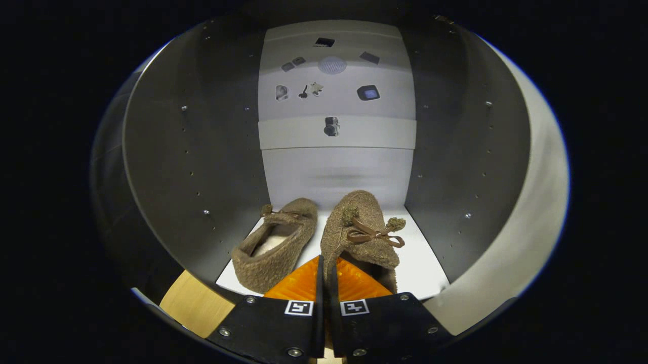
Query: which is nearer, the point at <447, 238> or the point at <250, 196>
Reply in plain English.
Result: Looks like the point at <447, 238>.
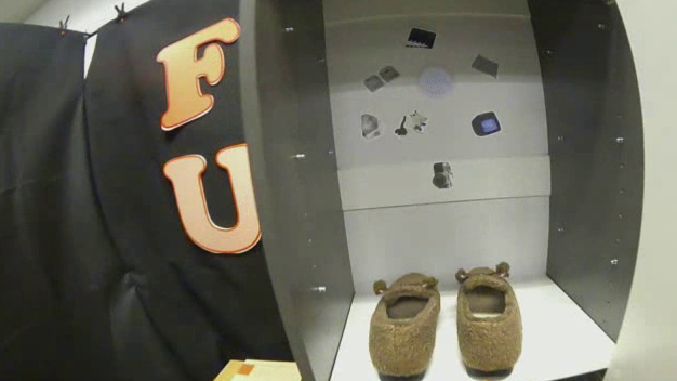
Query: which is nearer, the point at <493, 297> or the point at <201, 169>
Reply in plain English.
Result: Looks like the point at <493, 297>.
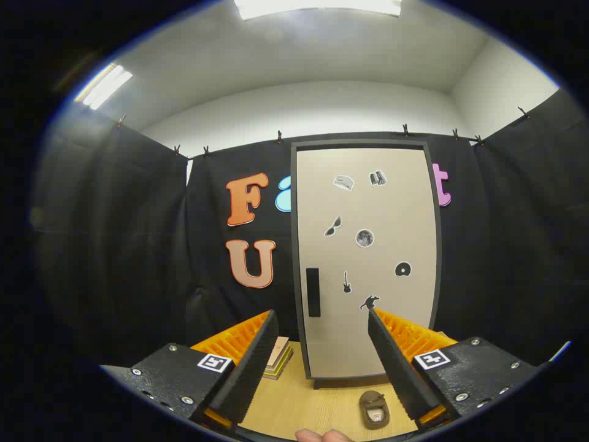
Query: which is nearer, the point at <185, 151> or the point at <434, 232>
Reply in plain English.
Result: Looks like the point at <434, 232>.
